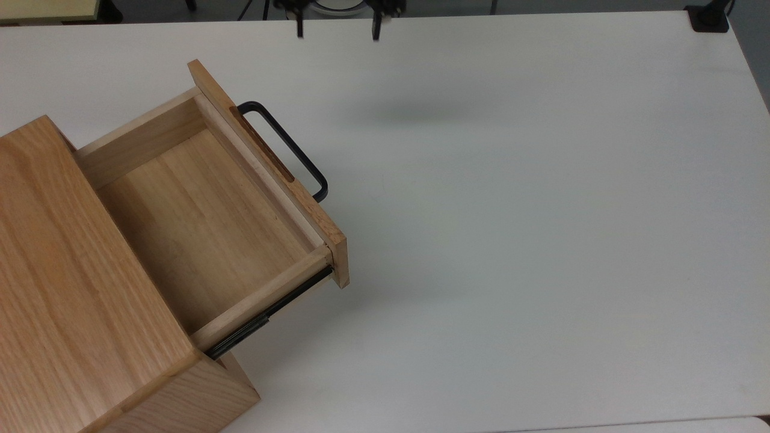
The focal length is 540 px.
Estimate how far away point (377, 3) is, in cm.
61.5
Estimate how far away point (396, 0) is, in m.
0.612
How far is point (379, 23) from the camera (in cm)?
64.6
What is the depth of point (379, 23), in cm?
64.0
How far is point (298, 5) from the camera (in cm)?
60.9
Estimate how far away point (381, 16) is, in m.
0.631
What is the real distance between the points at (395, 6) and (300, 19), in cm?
11.2
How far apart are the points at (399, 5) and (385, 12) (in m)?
0.019
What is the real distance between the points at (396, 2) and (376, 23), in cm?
3.8
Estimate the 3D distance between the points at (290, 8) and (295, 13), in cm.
0.8
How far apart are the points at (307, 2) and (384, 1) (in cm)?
9.0
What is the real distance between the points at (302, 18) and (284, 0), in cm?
3.1
